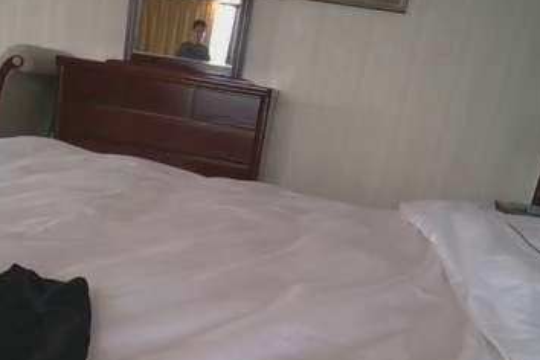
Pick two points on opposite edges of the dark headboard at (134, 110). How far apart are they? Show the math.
Physical size ≈ 112.6 cm
Edge pixels: (59, 96), (264, 135)
Size in the image = √((264 - 59)² + (135 - 96)²) = 209 px
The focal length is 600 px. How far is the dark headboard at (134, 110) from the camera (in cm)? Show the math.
Depth = focal length · physical size / size in the image = 600 · 112.6 / 209 = 323.3 cm
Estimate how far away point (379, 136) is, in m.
3.490
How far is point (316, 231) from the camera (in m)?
1.147
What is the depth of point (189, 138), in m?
3.174
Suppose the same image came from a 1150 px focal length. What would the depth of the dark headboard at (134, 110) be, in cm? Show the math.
Depth = focal length · physical size / size in the image = 1150 · 112.6 / 209 = 619.6 cm
